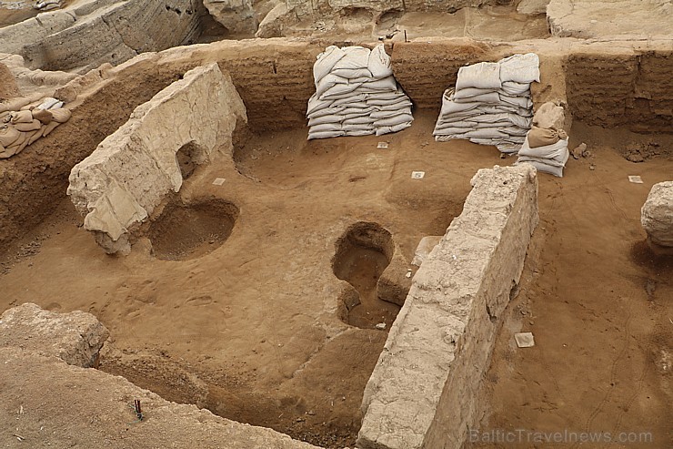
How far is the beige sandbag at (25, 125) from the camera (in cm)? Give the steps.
Endpoints: (15, 128), (41, 123)
True size ≈ 36.8 cm
Apparent size = √((41 - 15)² + (128 - 123)²) = 26 px
Focal length ≈ 520 px
Depth = focal length × true size / apparent size = 520 × 36.8 / 26 = 736.0 cm
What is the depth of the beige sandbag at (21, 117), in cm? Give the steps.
Endpoints: (10, 120), (32, 118)
True size ≈ 30.9 cm
Apparent size = √((32 - 10)² + (120 - 118)²) = 22 px
Depth = focal length × true size / apparent size = 520 × 30.9 / 22 = 730.4 cm
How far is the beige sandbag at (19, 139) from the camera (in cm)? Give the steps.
Endpoints: (6, 148), (26, 132)
True size ≈ 35.3 cm
Apparent size = √((26 - 6)² + (148 - 132)²) = 26 px
Depth = focal length × true size / apparent size = 520 × 35.3 / 26 = 706.0 cm
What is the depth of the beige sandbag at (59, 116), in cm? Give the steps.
Endpoints: (48, 111), (70, 111)
True size ≈ 32.4 cm
Apparent size = 70 - 48 = 22 px
Depth = focal length × true size / apparent size = 520 × 32.4 / 22 = 765.8 cm
